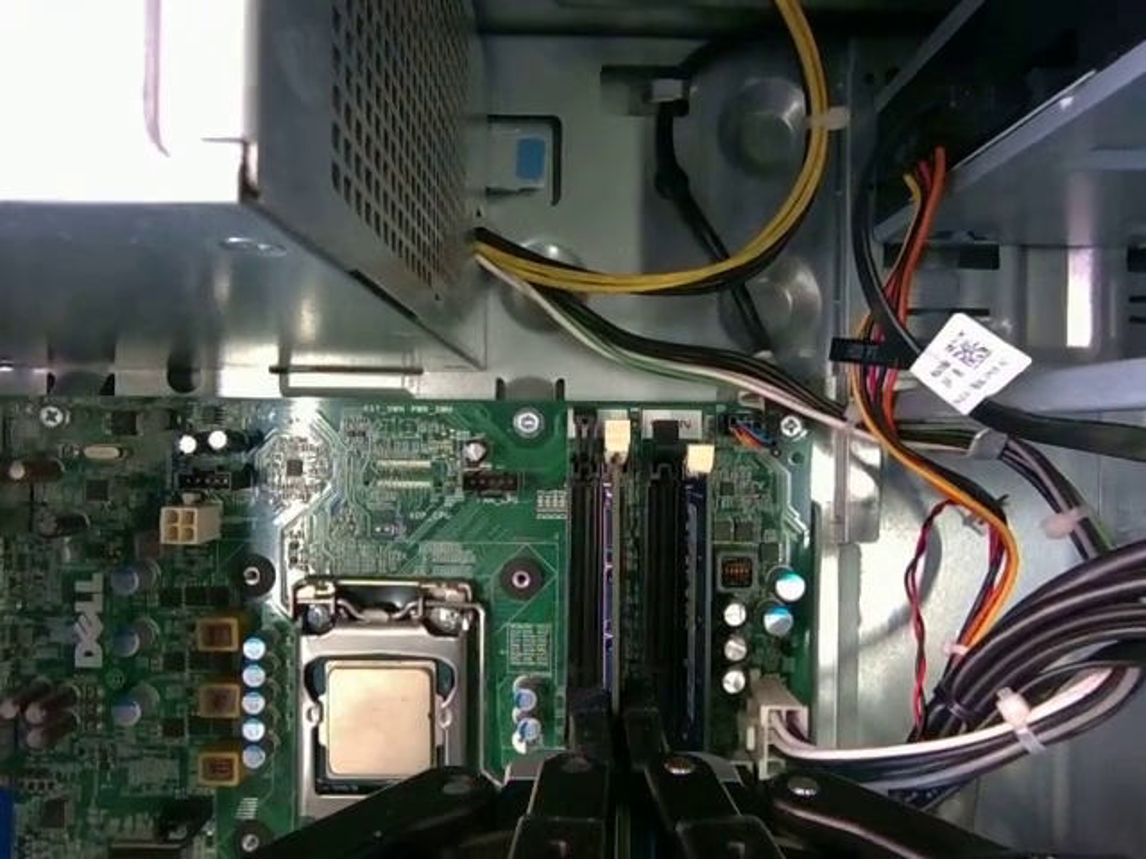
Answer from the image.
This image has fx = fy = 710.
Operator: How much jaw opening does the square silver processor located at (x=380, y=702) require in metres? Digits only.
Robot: 0.030
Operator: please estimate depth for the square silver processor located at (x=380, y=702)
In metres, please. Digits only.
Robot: 0.190
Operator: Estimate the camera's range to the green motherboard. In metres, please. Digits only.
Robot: 0.194
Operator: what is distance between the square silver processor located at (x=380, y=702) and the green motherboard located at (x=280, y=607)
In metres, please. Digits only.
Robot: 0.038
